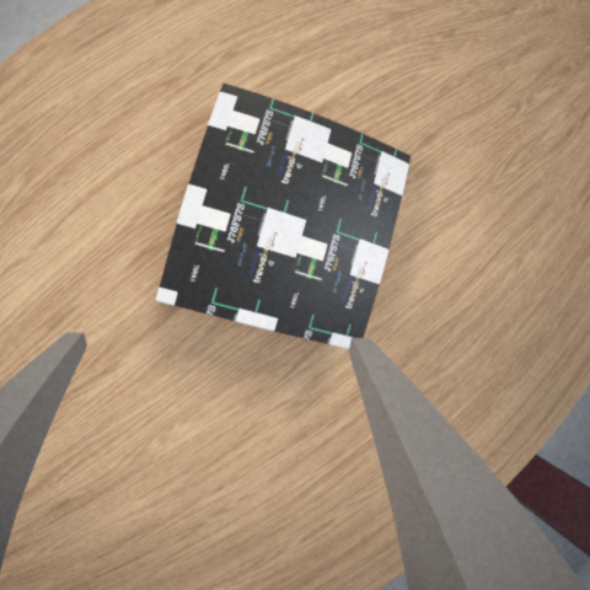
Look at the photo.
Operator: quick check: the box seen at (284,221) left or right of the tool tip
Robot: right
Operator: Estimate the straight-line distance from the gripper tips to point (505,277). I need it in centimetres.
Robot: about 31.2 cm
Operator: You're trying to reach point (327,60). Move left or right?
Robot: right
